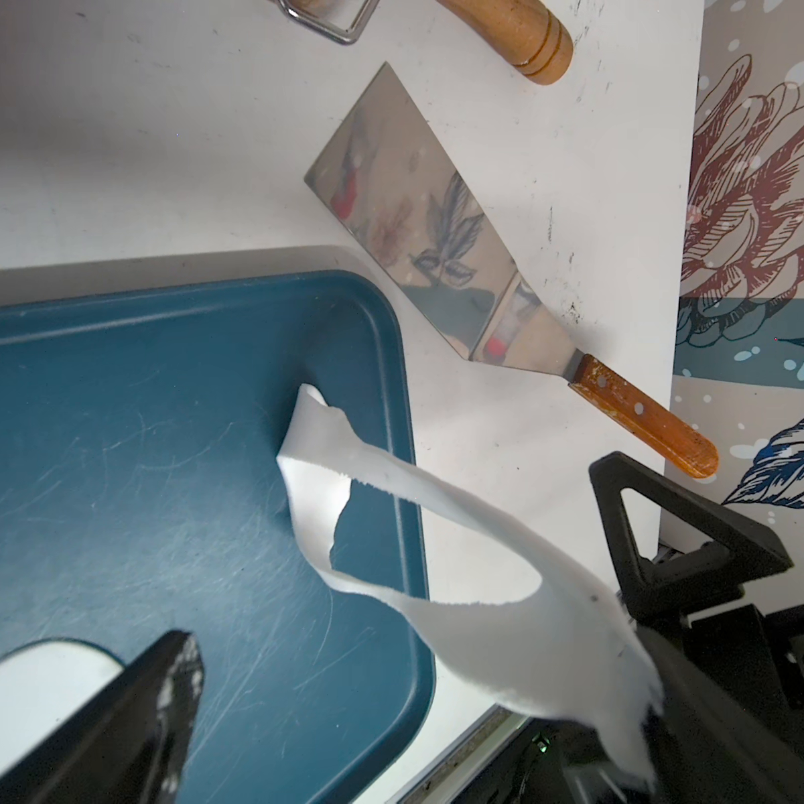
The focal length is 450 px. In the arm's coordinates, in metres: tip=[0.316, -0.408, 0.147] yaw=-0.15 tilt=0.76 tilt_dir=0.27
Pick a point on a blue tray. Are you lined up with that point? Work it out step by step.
Blue tray: at (32, 484)
Spot straight below the gripper: (220, 477)
Error right in the picture: about -0.058 m
Error up in the picture: about 0.011 m
Picture right, in the arm's axes = (cos(yaw), sin(yaw)) = (cos(-0.15), sin(-0.15)) = (0.989, -0.149)
Picture up, in the arm's axes = (-sin(yaw), cos(yaw)) = (0.149, 0.989)
Move = error right * picture right + error up * picture up = -0.058 * (0.989, -0.149) + 0.011 * (0.149, 0.989) = (-0.056, 0.020) m
Goal = tip + move = (0.316, -0.408) + (-0.056, 0.020) = (0.260, -0.388) m
Distance to move = sqrt((-0.056)^2 + 0.020^2) = 0.059 m
Lined up (within 0.02 m)? 0.059 >= 0.02, so no
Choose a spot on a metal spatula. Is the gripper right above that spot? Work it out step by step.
Metal spatula: at (385, 177)
Spot straight below the gripper: (220, 477)
Error right in the picture: about 0.090 m
Error up in the picture: about 0.124 m
Picture right, in the arm's axes = (cos(yaw), sin(yaw)) = (cos(-0.15), sin(-0.15)) = (0.989, -0.149)
Picture up, in the arm's axes = (-sin(yaw), cos(yaw)) = (0.149, 0.989)
Move = error right * picture right + error up * picture up = 0.090 * (0.989, -0.149) + 0.124 * (0.149, 0.989) = (0.107, 0.109) m
Goal = tip + move = (0.316, -0.408) + (0.107, 0.109) = (0.423, -0.299) m
Distance to move = sqrt(0.107^2 + 0.109^2) = 0.153 m
Lined up (within 0.02 m)? 0.153 >= 0.02, so no
